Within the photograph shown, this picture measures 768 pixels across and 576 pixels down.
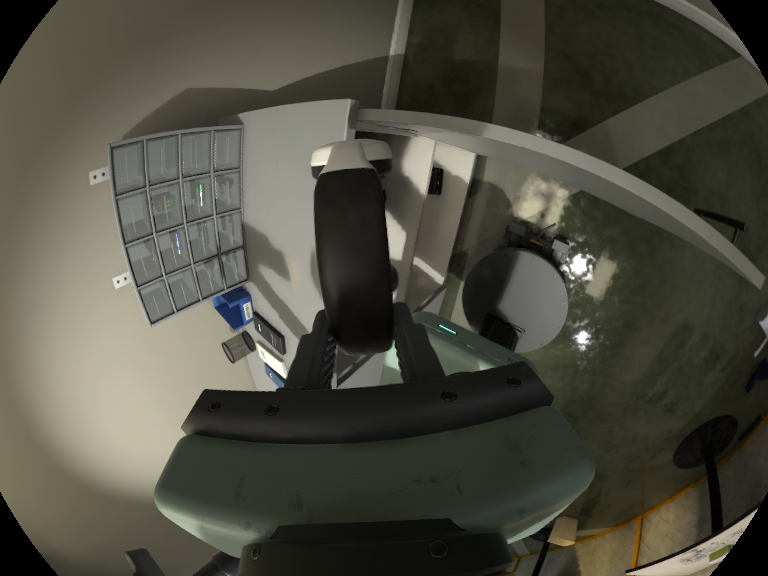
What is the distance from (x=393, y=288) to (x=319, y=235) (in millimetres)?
147

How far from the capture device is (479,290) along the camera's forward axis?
0.935 meters

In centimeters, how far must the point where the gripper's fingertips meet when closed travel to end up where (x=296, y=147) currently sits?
35.6

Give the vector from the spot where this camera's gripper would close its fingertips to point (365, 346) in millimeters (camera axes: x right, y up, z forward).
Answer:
(2, -14, -14)

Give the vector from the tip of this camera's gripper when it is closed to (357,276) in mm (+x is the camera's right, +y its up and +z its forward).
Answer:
(1, 25, -44)

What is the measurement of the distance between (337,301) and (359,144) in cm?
9.4

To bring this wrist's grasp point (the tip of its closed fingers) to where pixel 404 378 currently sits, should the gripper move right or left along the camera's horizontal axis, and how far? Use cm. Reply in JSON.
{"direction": "right", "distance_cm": 2.2}

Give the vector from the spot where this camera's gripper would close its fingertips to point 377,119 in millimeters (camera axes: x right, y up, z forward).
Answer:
(4, 249, 144)

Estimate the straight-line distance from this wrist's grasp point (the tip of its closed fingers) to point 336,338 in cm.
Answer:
2.7

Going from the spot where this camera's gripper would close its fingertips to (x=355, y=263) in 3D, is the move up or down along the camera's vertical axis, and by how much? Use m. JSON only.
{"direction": "up", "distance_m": 0.031}

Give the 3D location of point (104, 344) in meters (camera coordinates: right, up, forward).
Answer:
(-0.791, -0.160, 0.423)

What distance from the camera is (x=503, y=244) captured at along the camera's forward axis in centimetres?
104.1

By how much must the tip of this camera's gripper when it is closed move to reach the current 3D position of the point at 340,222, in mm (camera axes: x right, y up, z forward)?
(-7, 50, -47)

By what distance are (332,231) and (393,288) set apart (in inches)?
5.75

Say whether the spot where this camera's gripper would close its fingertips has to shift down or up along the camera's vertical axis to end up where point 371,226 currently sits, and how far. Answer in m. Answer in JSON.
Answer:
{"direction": "up", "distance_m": 0.048}

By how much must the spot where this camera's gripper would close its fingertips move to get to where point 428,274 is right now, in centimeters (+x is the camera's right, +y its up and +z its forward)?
(22.2, 8.3, 105.4)

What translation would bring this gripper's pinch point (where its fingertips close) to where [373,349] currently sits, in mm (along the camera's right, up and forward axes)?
(7, -17, -7)

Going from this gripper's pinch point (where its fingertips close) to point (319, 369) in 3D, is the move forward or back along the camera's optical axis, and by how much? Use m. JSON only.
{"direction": "back", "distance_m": 0.060}

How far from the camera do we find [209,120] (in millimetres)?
487

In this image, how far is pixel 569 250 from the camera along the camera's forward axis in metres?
0.876
